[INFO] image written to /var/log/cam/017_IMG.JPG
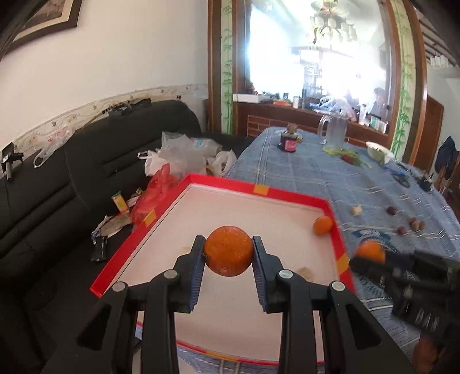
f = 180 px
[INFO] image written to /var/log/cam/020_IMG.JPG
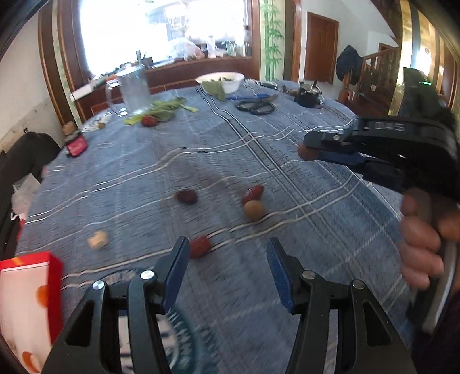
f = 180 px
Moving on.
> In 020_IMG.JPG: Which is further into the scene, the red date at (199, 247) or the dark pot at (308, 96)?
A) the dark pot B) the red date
A
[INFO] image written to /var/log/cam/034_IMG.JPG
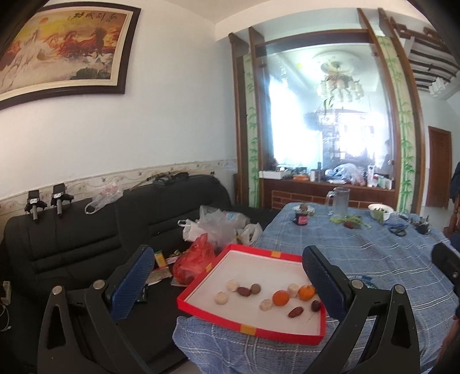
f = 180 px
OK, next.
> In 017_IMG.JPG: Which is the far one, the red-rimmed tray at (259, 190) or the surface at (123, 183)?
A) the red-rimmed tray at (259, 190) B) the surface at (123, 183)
B
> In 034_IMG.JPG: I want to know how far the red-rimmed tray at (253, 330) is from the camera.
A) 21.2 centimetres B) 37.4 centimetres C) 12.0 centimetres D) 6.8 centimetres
A
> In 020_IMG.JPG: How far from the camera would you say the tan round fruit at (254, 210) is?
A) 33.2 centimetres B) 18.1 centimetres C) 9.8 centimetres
B
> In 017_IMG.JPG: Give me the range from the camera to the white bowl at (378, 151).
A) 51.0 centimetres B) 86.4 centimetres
A
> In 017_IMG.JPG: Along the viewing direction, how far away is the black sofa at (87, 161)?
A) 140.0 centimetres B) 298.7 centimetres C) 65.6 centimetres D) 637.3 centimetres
C
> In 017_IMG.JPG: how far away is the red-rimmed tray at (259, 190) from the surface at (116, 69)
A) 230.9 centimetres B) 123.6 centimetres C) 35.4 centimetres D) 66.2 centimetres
B
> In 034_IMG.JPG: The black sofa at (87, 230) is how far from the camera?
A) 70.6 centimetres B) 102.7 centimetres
A
